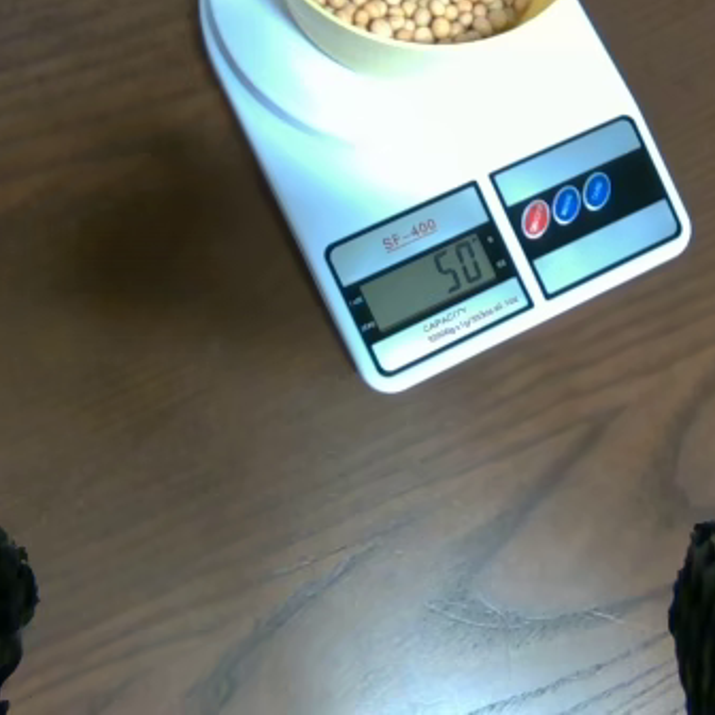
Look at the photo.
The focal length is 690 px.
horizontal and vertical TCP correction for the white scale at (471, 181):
right 0.044 metres / up 0.005 metres
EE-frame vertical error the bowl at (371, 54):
up 0.055 metres
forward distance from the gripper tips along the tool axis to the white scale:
0.201 metres
